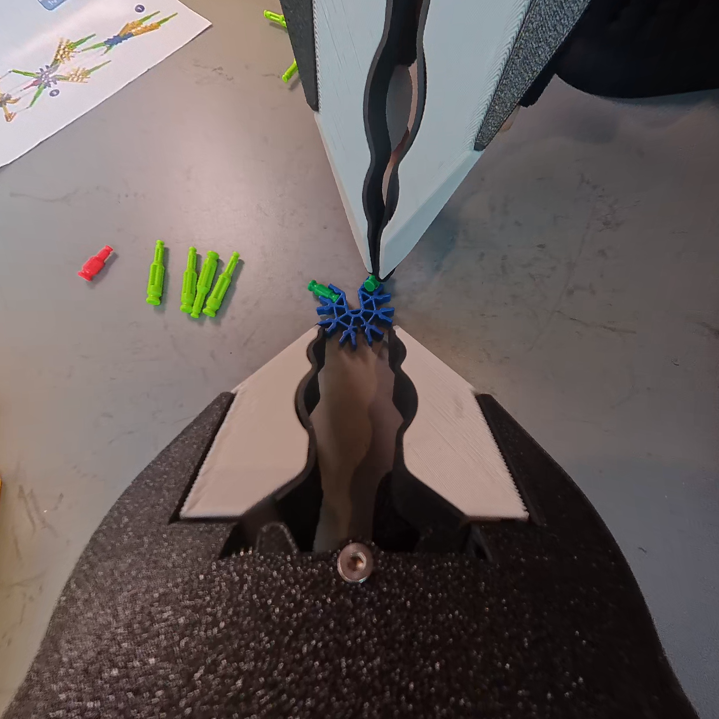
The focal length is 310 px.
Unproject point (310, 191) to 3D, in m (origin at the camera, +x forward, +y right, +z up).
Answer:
(0.183, -0.028, 0.098)

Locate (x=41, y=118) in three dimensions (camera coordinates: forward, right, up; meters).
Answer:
(0.210, -0.208, 0.158)

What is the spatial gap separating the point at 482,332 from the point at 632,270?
8.4 cm

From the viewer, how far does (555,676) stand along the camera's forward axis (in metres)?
0.040

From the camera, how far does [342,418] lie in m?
0.145

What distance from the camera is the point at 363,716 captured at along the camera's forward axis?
0.122 ft

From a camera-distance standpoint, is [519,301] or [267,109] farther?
[267,109]

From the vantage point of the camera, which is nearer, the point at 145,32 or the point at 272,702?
the point at 272,702

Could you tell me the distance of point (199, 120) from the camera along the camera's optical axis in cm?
20.3

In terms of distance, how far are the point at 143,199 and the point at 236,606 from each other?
22.1 centimetres

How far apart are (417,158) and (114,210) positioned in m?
0.182

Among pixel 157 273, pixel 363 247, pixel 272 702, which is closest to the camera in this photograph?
pixel 272 702

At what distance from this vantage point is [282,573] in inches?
1.97

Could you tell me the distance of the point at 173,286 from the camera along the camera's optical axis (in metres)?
0.170

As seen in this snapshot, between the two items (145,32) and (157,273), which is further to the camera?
(145,32)

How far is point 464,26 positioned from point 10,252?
24.8 cm

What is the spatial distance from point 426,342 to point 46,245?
0.725 feet

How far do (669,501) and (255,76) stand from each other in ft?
1.073

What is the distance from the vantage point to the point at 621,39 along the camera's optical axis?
17.7cm

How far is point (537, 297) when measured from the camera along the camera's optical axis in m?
0.157

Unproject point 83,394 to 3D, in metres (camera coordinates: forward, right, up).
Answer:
(0.155, -0.135, -0.017)

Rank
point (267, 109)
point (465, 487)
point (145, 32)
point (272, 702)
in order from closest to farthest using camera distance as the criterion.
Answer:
point (272, 702)
point (465, 487)
point (267, 109)
point (145, 32)

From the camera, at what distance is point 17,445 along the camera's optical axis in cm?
14.9
